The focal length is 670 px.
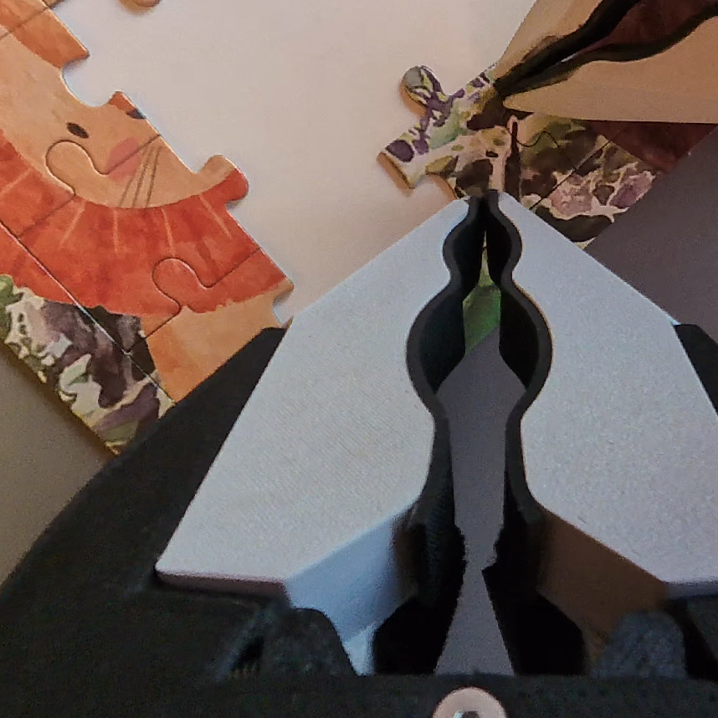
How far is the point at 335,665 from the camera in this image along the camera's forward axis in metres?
0.063

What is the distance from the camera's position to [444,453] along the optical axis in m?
0.079

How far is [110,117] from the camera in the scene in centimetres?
14.5

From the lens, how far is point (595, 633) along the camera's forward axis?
74 millimetres

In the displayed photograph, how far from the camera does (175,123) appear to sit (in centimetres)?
14.6
